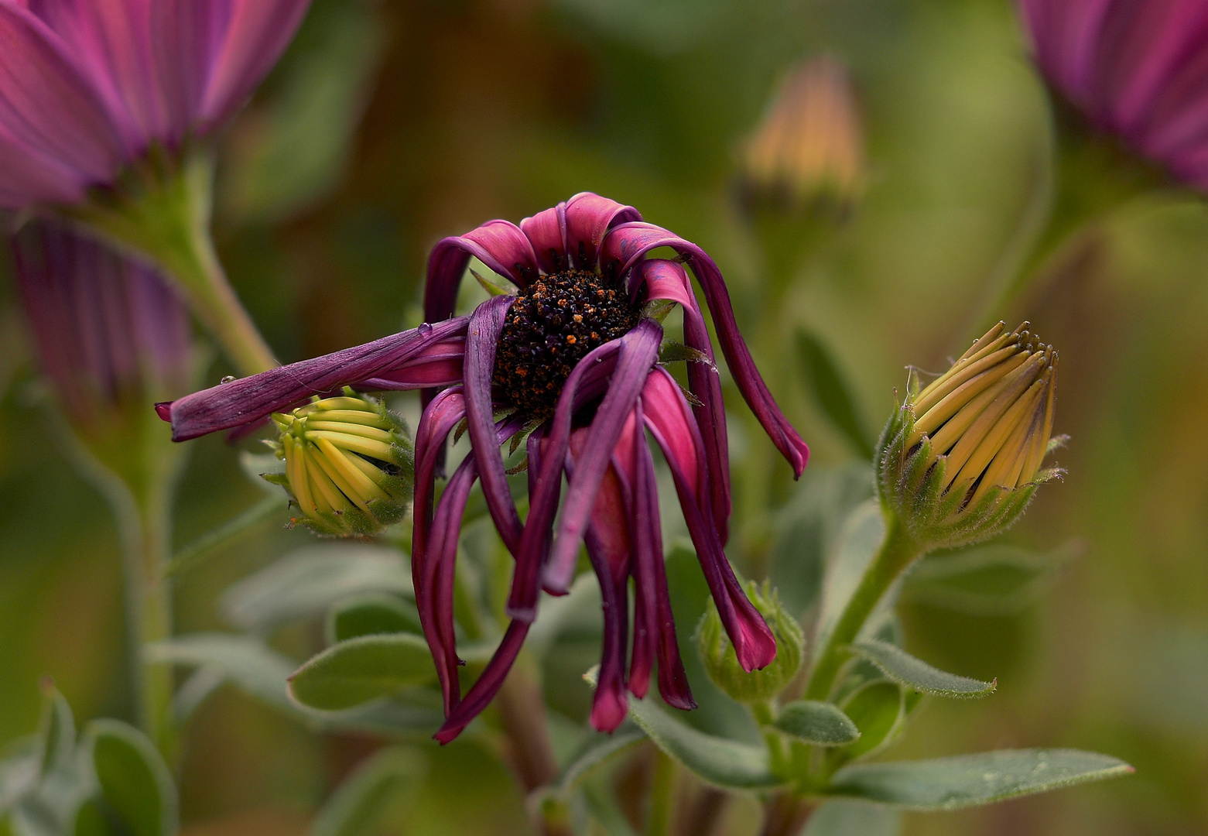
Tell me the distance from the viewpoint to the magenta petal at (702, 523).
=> 11.4cm from the camera.
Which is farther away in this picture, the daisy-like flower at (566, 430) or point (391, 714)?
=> It's point (391, 714).
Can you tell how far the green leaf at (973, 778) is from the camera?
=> About 14.0cm.
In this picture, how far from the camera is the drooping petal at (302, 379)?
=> Roughly 12.1cm.
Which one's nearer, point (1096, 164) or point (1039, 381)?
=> Point (1039, 381) is closer to the camera.
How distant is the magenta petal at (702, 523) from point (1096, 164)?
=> They're about 9.4cm apart.
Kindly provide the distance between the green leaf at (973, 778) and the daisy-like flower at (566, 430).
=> Around 5.6cm, point to point.
